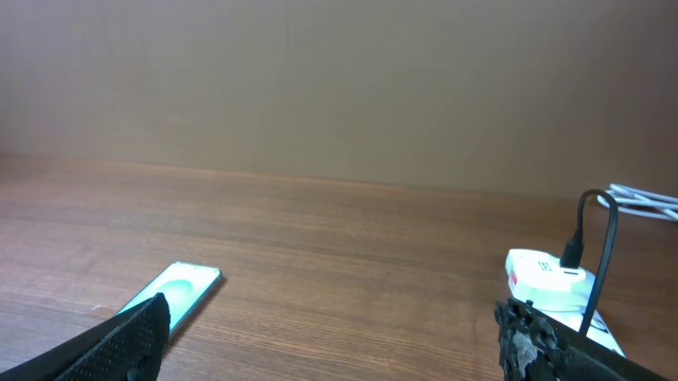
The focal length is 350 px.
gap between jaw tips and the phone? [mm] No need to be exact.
335
